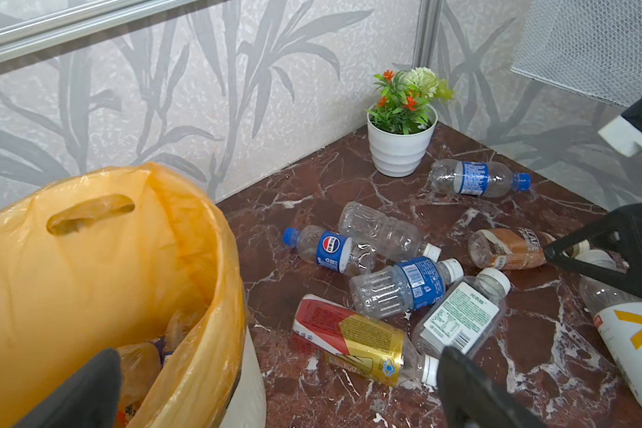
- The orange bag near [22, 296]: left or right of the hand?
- Hmm, left.
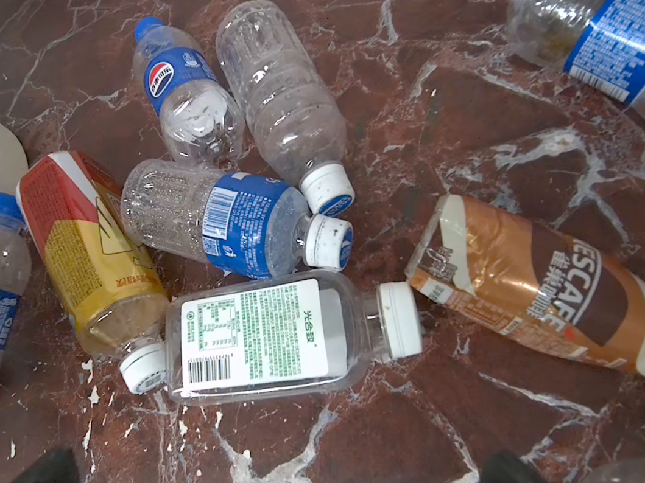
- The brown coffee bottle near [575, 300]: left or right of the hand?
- Hmm, right.
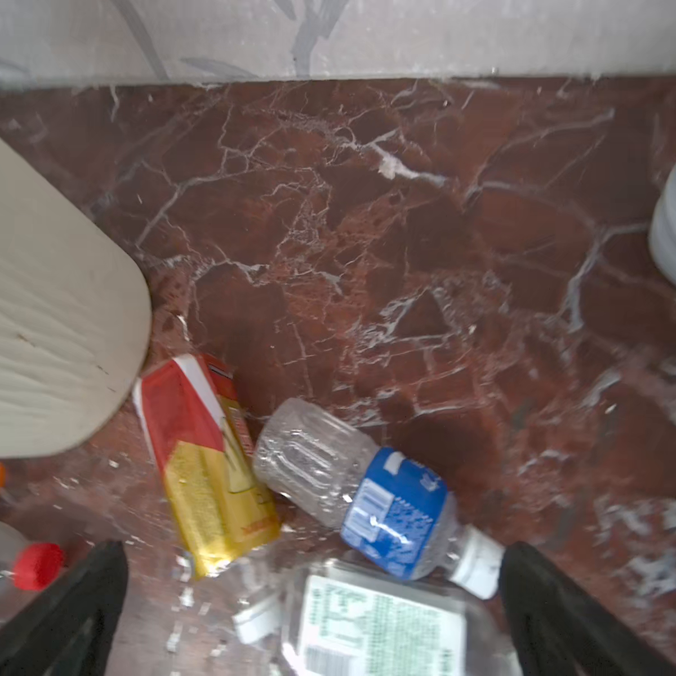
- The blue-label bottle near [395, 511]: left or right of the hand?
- Hmm, right.
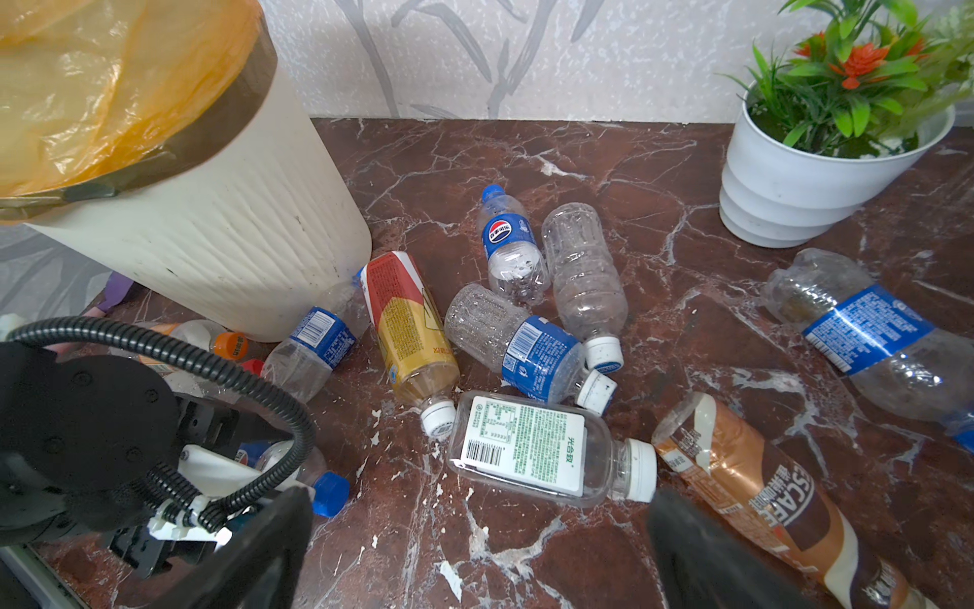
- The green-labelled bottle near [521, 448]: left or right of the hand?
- Hmm, right.
